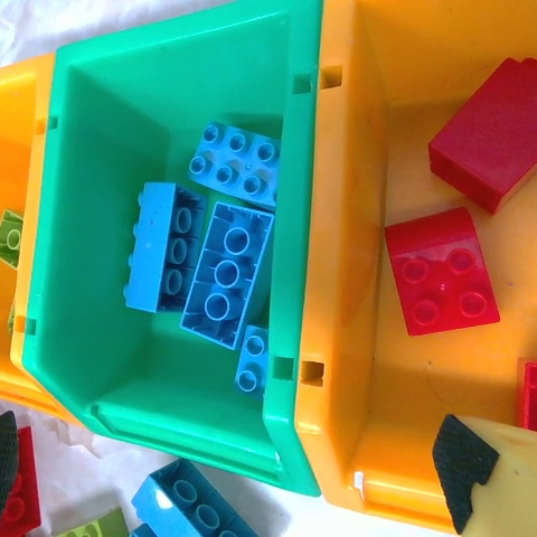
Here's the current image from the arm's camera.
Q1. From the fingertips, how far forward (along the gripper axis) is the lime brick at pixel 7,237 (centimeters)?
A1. 19.8 cm.

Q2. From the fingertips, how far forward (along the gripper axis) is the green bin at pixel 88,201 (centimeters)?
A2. 12.9 cm.

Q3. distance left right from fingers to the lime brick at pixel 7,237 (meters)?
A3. Left 0.139 m.

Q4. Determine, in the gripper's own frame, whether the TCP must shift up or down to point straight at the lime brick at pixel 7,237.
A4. Down.

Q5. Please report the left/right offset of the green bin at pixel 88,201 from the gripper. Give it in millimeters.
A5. Left 61 mm.

